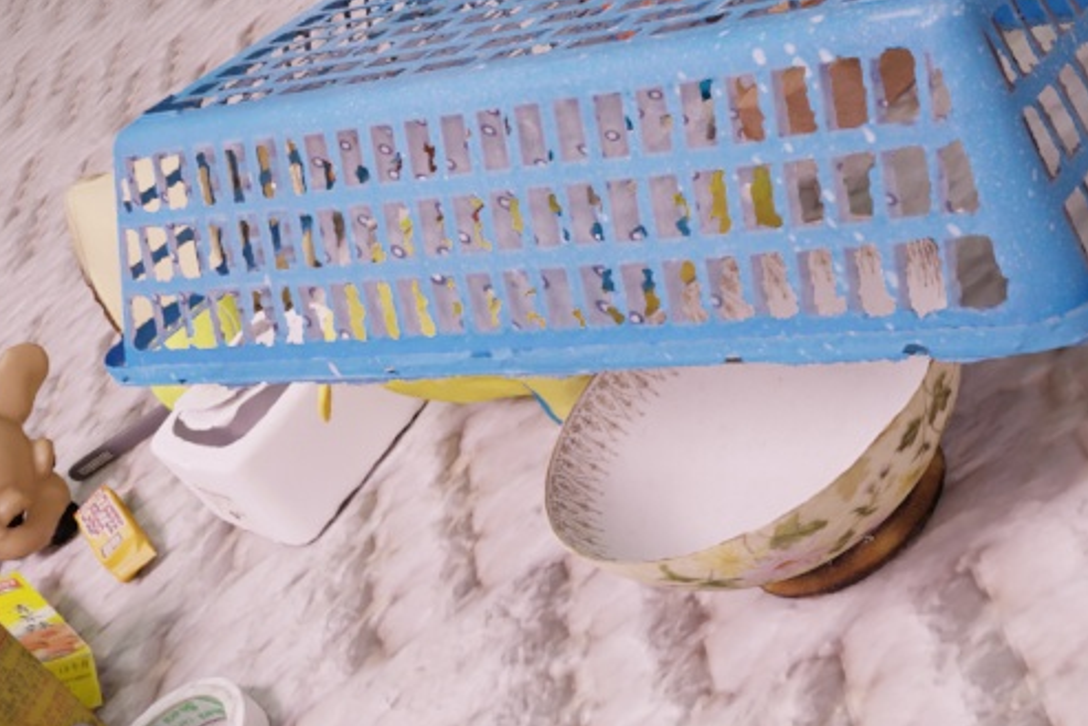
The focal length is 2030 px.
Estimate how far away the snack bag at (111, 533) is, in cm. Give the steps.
Endpoints: (89, 496), (142, 572)
Physical size ≈ 4.6 cm
Size in the image = √((142 − 89)² + (572 − 496)²) = 93 px
Depth = focal length × physical size ÷ size in the image = 2030 × 4.6 ÷ 93 = 100.4 cm
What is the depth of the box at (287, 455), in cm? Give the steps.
Endpoints: (149, 444), (397, 443)
Physical size ≈ 11.2 cm
Size in the image = √((397 − 149)² + (444 − 443)²) = 248 px
Depth = focal length × physical size ÷ size in the image = 2030 × 11.2 ÷ 248 = 91.7 cm
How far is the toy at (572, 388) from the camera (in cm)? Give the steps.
Endpoints: (326, 417), (768, 172)
Physical size ≈ 19.7 cm
Size in the image = √((768 − 326)² + (417 − 172)²) = 505 px
Depth = focal length × physical size ÷ size in the image = 2030 × 19.7 ÷ 505 = 79.2 cm
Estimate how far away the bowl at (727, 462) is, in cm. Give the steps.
Endpoints: (542, 488), (946, 469)
Physical size ≈ 12.4 cm
Size in the image = √((946 − 542)² + (488 − 469)²) = 404 px
Depth = focal length × physical size ÷ size in the image = 2030 × 12.4 ÷ 404 = 62.3 cm
